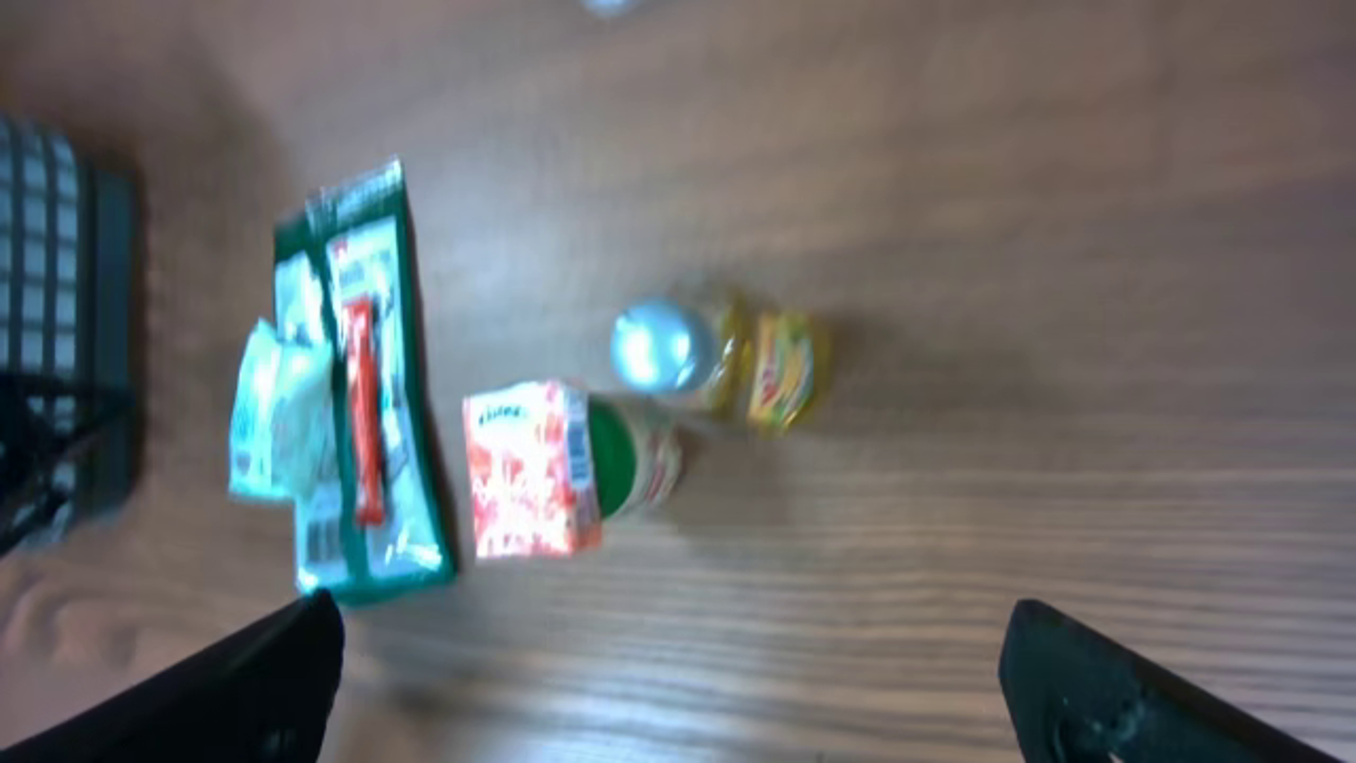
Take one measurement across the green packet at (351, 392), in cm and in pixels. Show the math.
Real size ≈ 30.0 cm
Edge pixels: (326, 189), (378, 599)
Size in the image = √((378 − 326)² + (599 − 189)²) = 413 px
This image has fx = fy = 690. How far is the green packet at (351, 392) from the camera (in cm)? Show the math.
Depth = focal length × real size / size in the image = 690 × 30.0 / 413 = 50.1 cm
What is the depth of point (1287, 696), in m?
0.27
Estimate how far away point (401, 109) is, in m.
0.49
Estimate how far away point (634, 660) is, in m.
0.39
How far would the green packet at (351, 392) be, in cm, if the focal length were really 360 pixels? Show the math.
Depth = focal length × real size / size in the image = 360 × 30.0 / 413 = 26.2 cm
